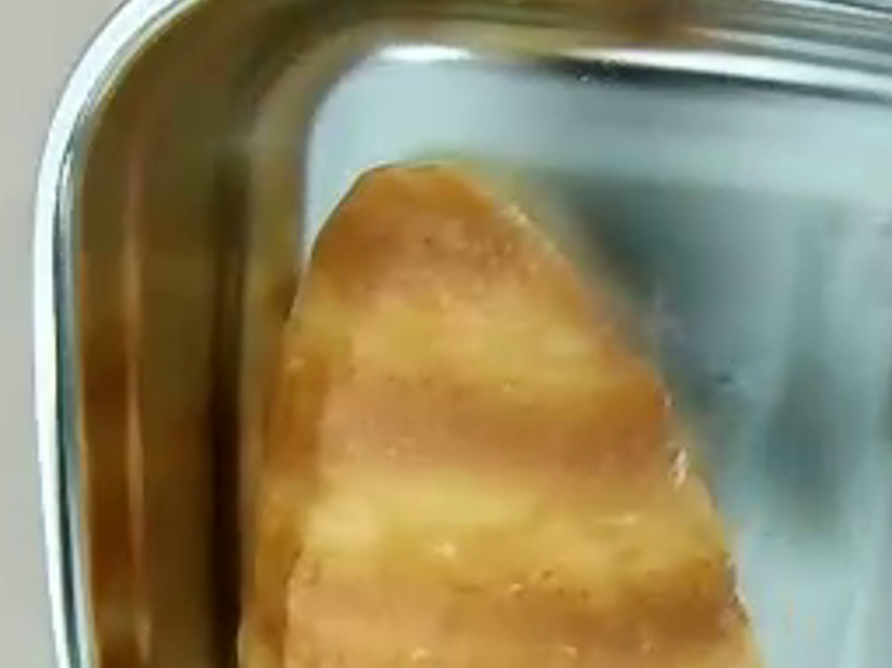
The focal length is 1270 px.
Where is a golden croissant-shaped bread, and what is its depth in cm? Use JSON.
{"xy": [498, 648], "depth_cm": 14.0}
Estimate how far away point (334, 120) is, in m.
0.16
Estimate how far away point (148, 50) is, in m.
0.10
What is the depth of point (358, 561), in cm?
13.9
